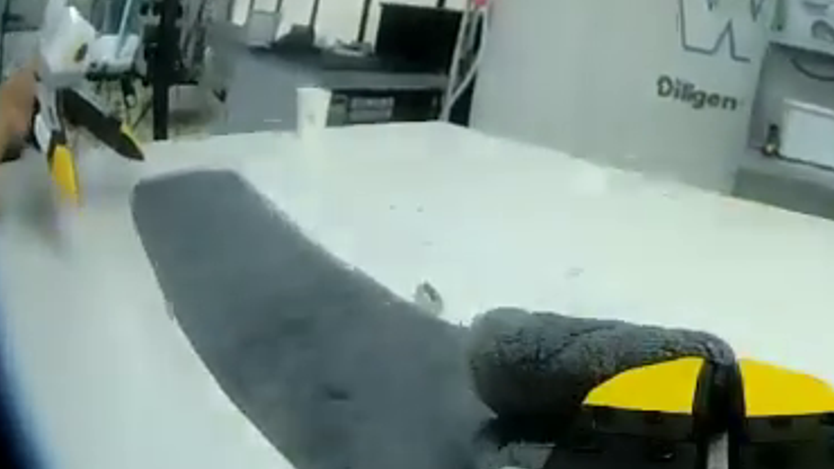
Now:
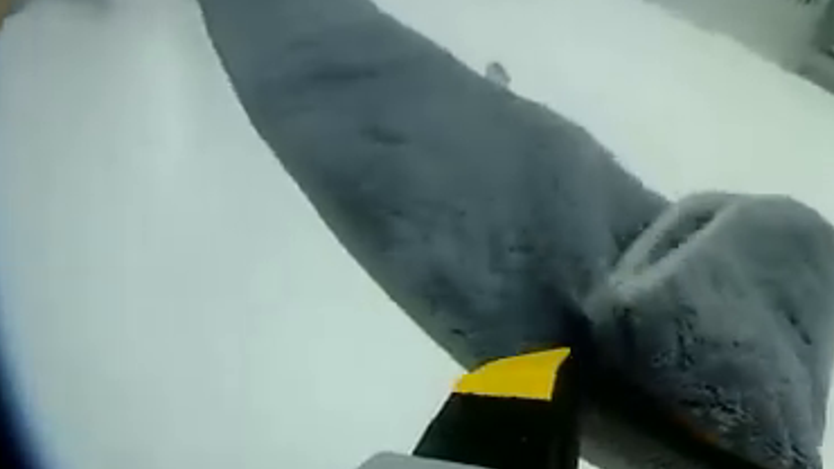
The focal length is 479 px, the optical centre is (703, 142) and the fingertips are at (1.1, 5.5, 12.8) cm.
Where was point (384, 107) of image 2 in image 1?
[327, 361]
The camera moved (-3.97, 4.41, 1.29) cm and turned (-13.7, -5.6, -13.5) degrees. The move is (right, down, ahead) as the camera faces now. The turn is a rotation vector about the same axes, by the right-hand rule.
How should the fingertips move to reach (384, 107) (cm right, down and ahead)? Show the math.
In image 1: (327, 361)
Lens distortion: too large to triangulate
Estimated depth: about 21.8 cm
Right of the camera: about -17.4 cm
Down from the camera: about -2.0 cm
From the fingertips = (right, down, depth) - fingertips = (-17.4, -2.0, 21.8) - (1.1, 5.5, 12.8) = (-18.5, -7.5, 9.0) cm
Between the fingers? no
